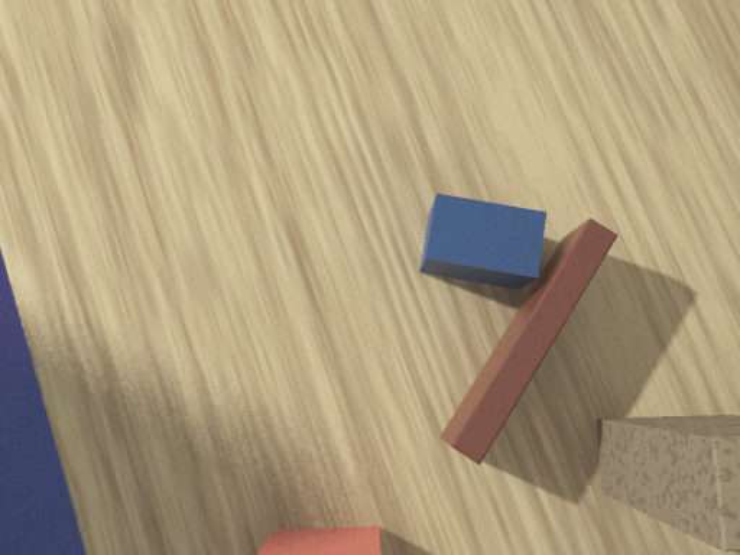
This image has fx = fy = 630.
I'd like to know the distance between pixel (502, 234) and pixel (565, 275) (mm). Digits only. 29
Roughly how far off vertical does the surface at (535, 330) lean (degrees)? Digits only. 89
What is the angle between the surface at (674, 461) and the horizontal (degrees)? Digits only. 90
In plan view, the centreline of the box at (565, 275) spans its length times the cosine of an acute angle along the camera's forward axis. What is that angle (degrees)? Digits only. 33
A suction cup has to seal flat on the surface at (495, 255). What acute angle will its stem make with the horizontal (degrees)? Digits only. 90
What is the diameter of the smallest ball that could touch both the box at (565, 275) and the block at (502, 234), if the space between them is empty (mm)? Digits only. 4
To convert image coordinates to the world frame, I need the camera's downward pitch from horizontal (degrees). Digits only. 81
